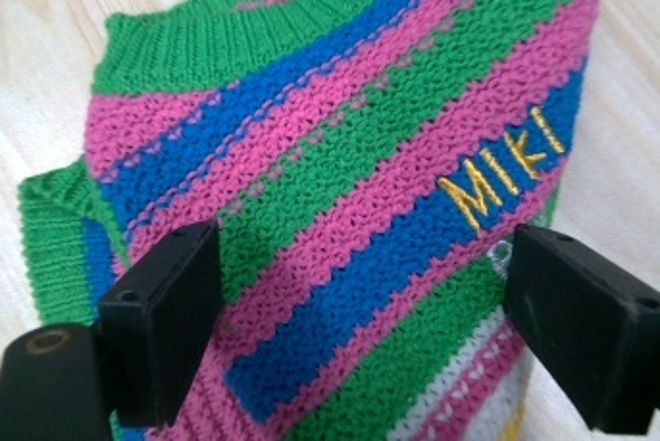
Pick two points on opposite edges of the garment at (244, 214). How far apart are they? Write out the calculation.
Physical size ≈ 13.7 cm
Edges: (24, 214), (547, 214)
Size in pixels = 547 - 24 = 523 px
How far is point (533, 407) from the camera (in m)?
0.112
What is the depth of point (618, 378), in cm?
6.1
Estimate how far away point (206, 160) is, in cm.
10.0
